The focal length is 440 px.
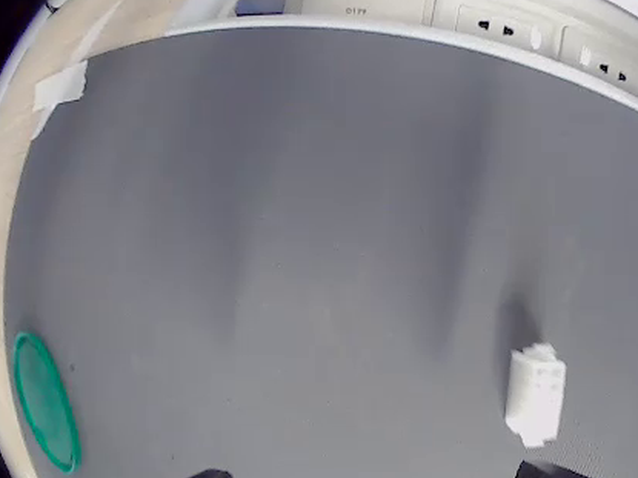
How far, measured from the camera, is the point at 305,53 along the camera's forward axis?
0.151 metres

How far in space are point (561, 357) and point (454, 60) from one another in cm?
11.1

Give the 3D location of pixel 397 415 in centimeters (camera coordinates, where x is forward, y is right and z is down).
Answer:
(12.5, 2.3, 5.5)

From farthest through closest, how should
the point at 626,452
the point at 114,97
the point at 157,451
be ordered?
1. the point at 114,97
2. the point at 157,451
3. the point at 626,452

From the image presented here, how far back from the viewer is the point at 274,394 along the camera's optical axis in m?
0.133

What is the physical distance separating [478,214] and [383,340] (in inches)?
1.93

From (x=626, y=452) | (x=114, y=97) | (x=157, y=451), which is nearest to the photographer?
(x=626, y=452)

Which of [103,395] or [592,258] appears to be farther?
[103,395]

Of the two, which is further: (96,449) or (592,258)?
(96,449)

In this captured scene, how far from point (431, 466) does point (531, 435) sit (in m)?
0.037

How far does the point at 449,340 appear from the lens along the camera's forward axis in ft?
0.413

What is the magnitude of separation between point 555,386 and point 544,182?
6.8 cm

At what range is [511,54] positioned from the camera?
0.136 meters

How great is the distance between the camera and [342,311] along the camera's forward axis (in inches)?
5.24

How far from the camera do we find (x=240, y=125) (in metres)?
0.150

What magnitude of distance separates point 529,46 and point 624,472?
256 millimetres

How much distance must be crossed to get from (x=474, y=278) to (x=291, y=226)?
0.195 feet

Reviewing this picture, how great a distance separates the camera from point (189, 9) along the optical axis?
176mm

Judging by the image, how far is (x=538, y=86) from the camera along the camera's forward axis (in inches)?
5.22

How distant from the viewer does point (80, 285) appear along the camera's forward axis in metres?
0.156

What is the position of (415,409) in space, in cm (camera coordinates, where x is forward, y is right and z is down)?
(12.4, 2.9, 5.3)

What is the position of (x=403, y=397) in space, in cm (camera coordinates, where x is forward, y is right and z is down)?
(12.6, 2.5, 4.9)

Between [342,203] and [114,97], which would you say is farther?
[114,97]
